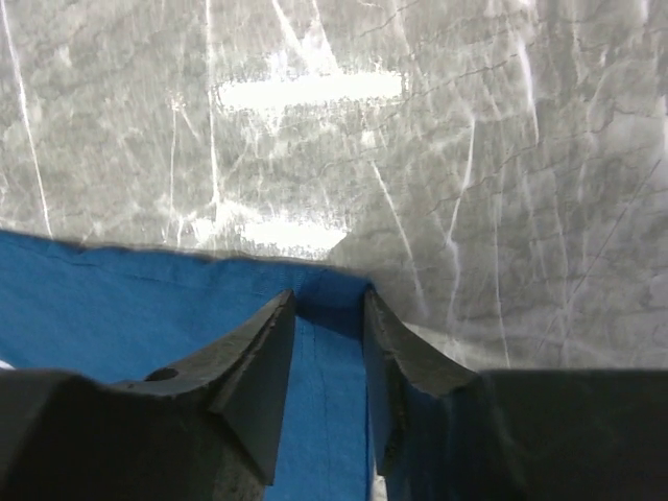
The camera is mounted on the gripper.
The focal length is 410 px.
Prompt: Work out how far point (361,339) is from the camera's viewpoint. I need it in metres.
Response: 0.160 metres

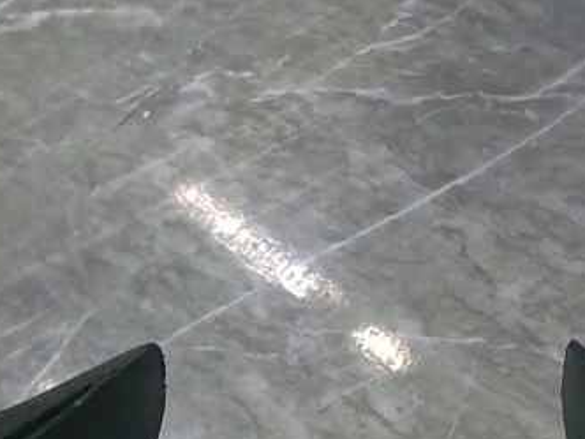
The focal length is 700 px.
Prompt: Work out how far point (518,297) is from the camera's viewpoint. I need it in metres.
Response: 0.342 metres

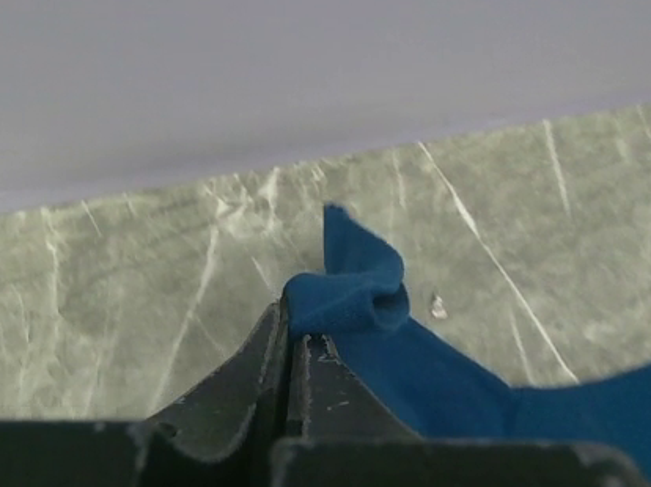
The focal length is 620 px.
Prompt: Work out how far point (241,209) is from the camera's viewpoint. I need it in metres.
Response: 0.290 metres

